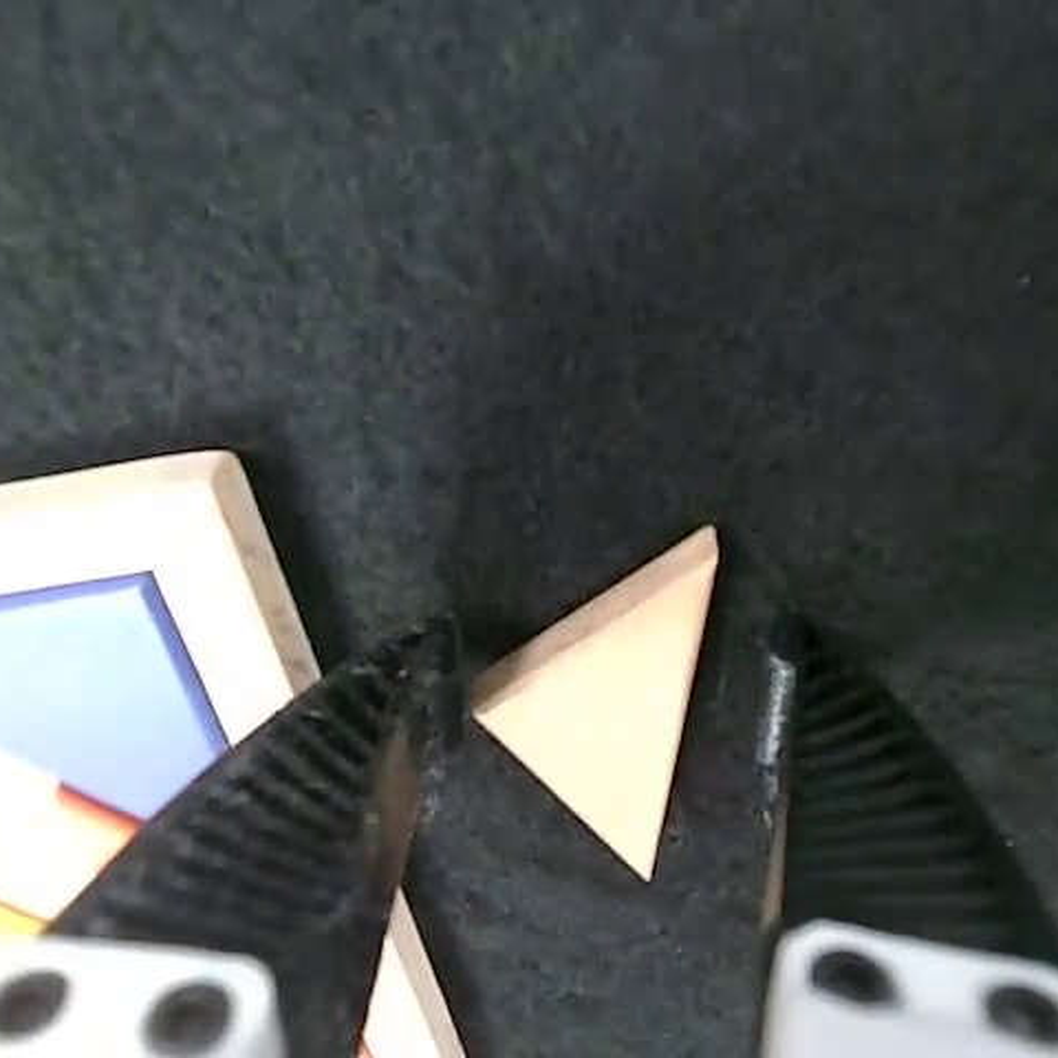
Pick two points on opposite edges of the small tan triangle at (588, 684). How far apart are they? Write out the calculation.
Actual size ≈ 2.4 cm
Edge pixels: (494, 664), (686, 705)
Size in the image = sqrt((686 - 494)^2 + (705 - 664)^2) = 196 px
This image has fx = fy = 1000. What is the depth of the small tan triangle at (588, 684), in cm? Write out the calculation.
Depth = focal length * actual size / size in the image = 1000 * 2.4 / 196 = 12.2 cm
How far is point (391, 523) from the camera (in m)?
0.12
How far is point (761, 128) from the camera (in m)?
0.09
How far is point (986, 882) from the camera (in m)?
0.09
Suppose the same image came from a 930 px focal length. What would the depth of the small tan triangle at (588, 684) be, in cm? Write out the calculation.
Depth = focal length * actual size / size in the image = 930 * 2.4 / 196 = 11.4 cm
